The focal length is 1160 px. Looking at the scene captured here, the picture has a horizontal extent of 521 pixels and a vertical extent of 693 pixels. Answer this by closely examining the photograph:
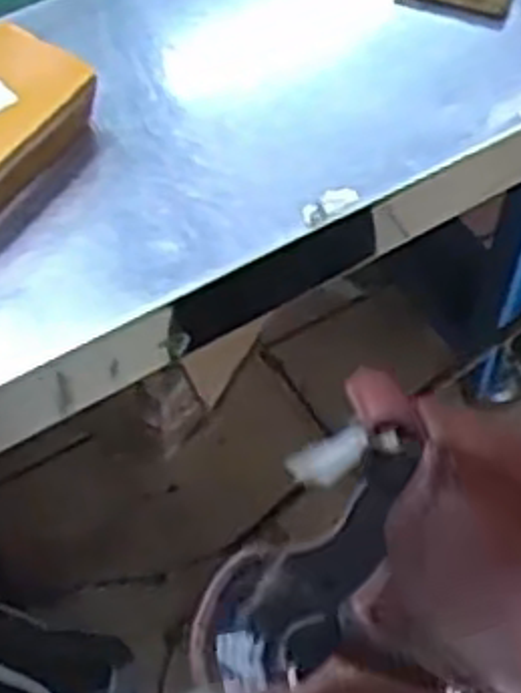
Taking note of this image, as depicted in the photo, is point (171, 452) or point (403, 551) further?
point (171, 452)

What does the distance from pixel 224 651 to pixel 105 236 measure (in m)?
0.289

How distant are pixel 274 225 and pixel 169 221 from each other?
5.4cm

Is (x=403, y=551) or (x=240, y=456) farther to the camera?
(x=240, y=456)

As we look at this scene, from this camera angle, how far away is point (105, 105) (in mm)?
639

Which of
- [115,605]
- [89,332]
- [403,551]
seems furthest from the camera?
[115,605]

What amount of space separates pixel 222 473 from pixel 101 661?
37.2cm

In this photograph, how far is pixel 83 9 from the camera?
0.681 m

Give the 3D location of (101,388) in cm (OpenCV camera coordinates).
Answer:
(-7.9, 2.1, 58.1)

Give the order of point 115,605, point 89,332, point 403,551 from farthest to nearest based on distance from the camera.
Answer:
point 115,605, point 89,332, point 403,551

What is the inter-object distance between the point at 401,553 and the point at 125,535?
1.029 meters

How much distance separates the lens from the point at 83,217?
597 mm

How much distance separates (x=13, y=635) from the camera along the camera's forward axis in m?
0.993

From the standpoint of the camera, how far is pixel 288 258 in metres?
0.601

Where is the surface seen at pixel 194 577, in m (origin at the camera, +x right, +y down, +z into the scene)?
(-0.070, 0.244, 1.233)

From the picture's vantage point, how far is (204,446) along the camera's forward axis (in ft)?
4.345

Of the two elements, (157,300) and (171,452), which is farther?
(171,452)

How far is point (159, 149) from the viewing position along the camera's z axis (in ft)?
2.040

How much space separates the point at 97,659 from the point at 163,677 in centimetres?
22.9

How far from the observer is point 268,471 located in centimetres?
133.8

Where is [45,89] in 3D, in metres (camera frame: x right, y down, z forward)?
(-0.110, -0.132, 0.591)

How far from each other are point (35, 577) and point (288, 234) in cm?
77.7

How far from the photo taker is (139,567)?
1.301 m
